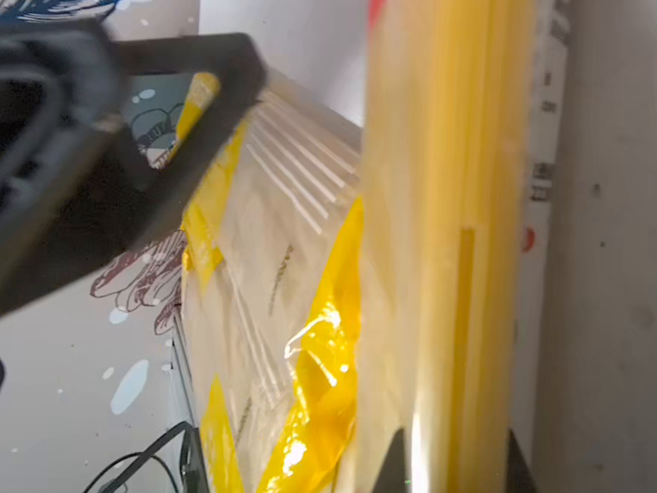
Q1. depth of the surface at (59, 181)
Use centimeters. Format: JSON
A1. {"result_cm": 11.9}

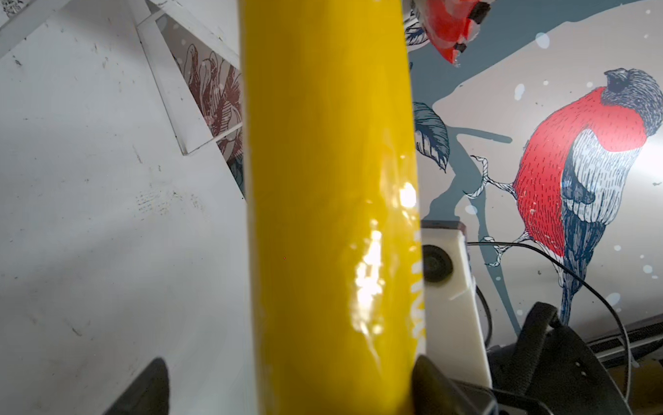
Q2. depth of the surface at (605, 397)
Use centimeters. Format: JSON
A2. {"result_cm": 22.7}

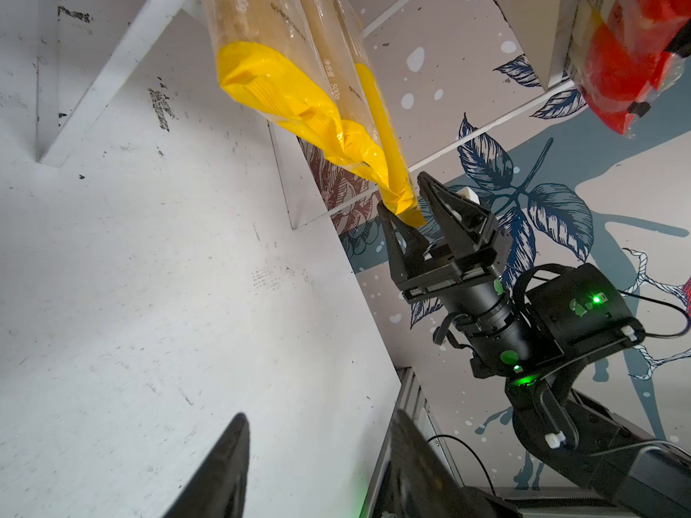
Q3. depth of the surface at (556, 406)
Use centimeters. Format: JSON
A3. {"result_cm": 26.7}

